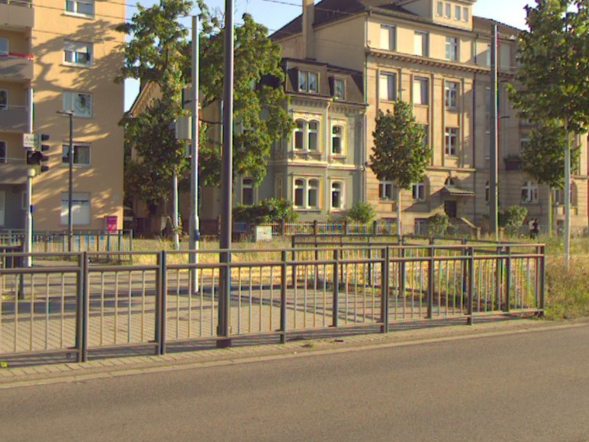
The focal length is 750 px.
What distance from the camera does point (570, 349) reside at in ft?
26.7

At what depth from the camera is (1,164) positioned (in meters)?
38.8

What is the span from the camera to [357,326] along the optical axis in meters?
8.71

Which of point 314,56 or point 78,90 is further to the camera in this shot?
point 314,56

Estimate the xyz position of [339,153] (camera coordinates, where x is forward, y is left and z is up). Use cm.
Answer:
(5542, -322, 471)

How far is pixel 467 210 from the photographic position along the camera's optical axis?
63.9 meters

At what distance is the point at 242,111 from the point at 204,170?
14.8 feet

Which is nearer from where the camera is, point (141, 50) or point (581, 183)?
point (141, 50)

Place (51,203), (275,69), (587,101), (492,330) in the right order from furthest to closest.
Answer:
(275,69) > (51,203) > (587,101) > (492,330)

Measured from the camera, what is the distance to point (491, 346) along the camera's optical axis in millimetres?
8107

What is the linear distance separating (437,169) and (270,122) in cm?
2145

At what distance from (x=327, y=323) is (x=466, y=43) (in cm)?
5916

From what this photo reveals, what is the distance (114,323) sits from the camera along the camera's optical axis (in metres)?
8.49

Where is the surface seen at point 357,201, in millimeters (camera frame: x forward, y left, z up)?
(55842, -4497, 1436)

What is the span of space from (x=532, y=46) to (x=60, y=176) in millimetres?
32749

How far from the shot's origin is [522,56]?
43.9 ft

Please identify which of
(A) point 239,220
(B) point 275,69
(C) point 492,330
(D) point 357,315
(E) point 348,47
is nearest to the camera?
(D) point 357,315

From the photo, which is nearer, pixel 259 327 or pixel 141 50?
pixel 259 327

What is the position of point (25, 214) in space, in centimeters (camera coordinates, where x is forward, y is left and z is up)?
(4006, 1482, 30)

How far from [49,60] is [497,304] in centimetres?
3510

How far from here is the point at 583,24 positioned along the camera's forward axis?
14.0 m

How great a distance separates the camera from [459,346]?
8155 millimetres

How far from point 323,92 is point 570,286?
133 ft
